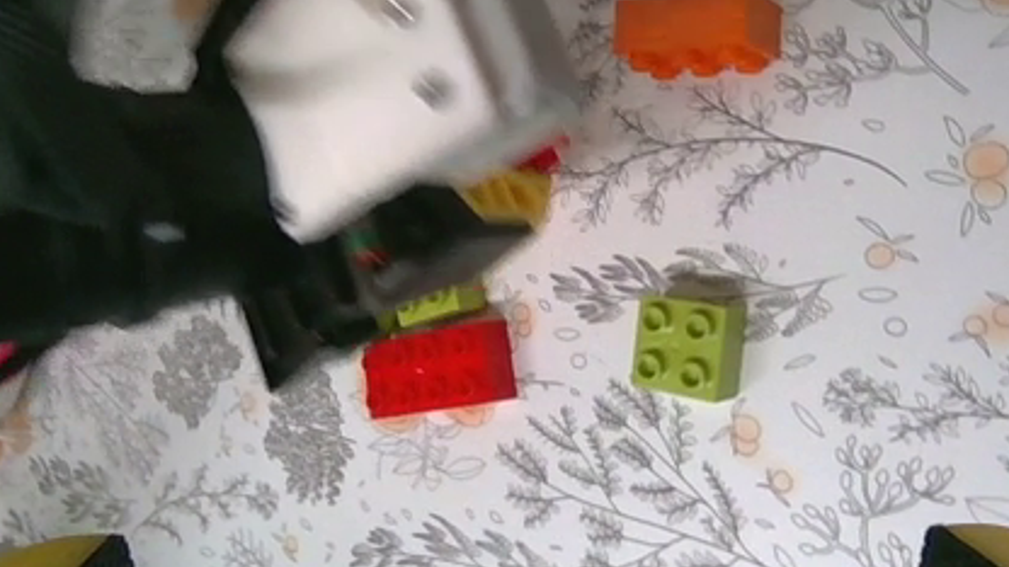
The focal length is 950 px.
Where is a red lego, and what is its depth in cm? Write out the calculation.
Position in the image: (445, 369)
Endpoints: (432, 331), (444, 408)
Size in the image = sqrt((444 - 432)**2 + (408 - 331)**2) = 78 px
Real size ~ 3.0 cm
Distance = focal length * real size / size in the image = 950 * 3.0 / 78 = 36.5 cm
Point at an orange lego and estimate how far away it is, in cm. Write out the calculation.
Position in the image: (714, 30)
Endpoints: (614, 37), (778, 27)
Size in the image = sqrt((778 - 614)**2 + (37 - 27)**2) = 164 px
Real size ~ 5.5 cm
Distance = focal length * real size / size in the image = 950 * 5.5 / 164 = 31.9 cm
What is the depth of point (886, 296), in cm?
29.8
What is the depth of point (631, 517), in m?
0.34
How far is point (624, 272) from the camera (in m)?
0.35
